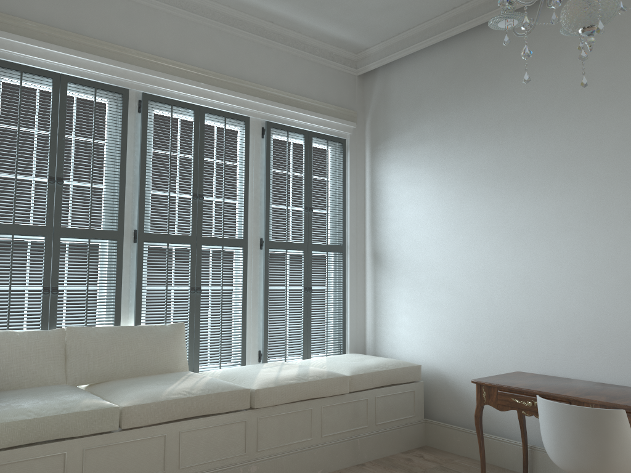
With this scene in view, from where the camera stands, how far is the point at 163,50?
388 cm

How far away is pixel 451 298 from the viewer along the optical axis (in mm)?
4219

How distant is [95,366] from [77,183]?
116cm

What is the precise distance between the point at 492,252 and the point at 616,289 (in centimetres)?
88

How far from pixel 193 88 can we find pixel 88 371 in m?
2.08

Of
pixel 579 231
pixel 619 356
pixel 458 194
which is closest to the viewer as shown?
pixel 619 356

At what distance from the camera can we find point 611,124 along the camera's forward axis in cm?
337

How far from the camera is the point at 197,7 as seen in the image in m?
4.04

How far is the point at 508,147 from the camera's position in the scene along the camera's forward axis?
3.92 meters

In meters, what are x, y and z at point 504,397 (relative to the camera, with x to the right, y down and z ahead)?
(1.09, 0.93, 3.14)

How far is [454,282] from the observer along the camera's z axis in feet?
13.8

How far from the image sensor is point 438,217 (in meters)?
4.37

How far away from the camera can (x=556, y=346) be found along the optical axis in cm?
356

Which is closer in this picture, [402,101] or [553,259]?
[553,259]

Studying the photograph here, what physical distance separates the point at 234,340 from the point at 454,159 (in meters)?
2.19

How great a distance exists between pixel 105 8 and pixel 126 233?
1.50 meters

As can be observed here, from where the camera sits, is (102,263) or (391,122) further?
(391,122)

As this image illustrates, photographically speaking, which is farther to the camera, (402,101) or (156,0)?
(402,101)

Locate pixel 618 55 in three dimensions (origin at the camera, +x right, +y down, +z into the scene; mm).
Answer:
(1869, -1117, 3365)

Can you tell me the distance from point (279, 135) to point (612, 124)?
2436 mm

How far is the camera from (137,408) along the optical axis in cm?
282

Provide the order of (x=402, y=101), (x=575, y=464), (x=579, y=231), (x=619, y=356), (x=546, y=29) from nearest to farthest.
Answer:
(x=575, y=464) → (x=619, y=356) → (x=579, y=231) → (x=546, y=29) → (x=402, y=101)

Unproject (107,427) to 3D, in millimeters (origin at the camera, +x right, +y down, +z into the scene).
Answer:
(-1036, 950, 2722)
